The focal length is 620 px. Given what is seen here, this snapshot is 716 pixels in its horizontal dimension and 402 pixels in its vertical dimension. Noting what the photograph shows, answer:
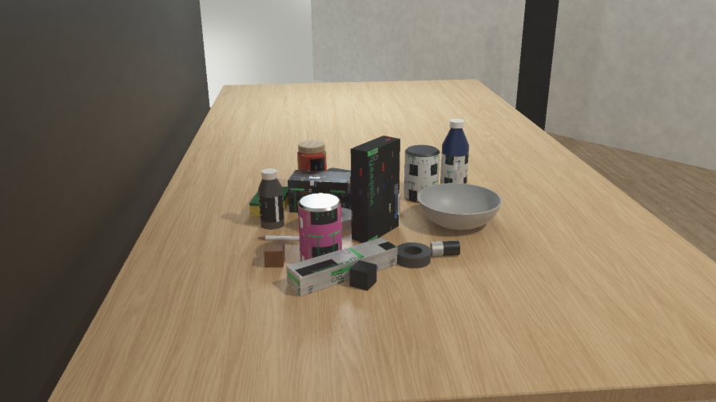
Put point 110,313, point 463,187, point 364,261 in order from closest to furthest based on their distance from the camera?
1. point 110,313
2. point 364,261
3. point 463,187

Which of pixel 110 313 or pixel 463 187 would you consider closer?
pixel 110 313

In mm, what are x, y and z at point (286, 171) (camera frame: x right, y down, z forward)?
(-175, -71, 1528)

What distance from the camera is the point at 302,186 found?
1269 mm

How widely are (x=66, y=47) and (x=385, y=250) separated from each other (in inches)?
24.76

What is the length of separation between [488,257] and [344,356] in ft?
1.25

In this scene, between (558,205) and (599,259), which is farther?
(558,205)

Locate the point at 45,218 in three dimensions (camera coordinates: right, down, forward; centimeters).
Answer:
(-46.4, 2.6, 92.8)

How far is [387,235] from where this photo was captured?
1190mm

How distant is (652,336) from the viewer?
2.889 feet

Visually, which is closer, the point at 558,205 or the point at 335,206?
the point at 335,206

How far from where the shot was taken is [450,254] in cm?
110.3

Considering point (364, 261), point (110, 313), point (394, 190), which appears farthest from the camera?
point (394, 190)

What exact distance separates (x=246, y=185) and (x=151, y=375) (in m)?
0.69

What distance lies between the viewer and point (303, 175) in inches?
50.97

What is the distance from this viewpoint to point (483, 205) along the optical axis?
126.8 centimetres

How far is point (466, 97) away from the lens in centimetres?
225.3

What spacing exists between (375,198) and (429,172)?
215mm

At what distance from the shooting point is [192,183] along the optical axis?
1.46m

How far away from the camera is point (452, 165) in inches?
51.52

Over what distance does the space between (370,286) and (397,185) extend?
0.25 meters

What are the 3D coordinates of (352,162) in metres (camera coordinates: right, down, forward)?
(-0.009, -0.069, 1.114)

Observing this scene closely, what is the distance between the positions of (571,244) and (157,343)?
74.0 cm
